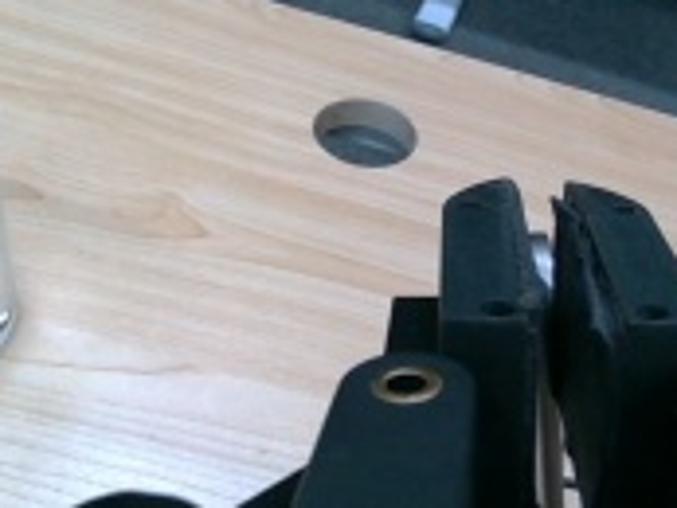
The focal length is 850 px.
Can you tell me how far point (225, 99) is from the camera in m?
0.413

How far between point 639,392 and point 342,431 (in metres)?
0.028

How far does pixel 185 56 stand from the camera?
0.432 m

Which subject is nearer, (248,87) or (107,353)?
(107,353)

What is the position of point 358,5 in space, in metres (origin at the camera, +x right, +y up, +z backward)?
(0.041, 0.469, -1.603)

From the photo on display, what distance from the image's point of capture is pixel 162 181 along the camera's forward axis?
37.4 cm

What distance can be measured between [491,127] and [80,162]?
19.2 centimetres

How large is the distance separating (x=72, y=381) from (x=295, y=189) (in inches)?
4.89

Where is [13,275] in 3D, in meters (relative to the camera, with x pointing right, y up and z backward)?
(-0.117, -0.007, -0.334)

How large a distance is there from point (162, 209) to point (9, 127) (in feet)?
0.262

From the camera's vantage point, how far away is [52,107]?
0.397m

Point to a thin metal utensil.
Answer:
[541,263]

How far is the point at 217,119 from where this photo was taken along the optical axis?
40.5 centimetres

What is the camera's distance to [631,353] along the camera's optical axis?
74 mm

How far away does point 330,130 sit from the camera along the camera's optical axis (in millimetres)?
409

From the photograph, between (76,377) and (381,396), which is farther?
(76,377)

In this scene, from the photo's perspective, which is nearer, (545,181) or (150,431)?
(150,431)

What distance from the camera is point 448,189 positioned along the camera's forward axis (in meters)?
0.389
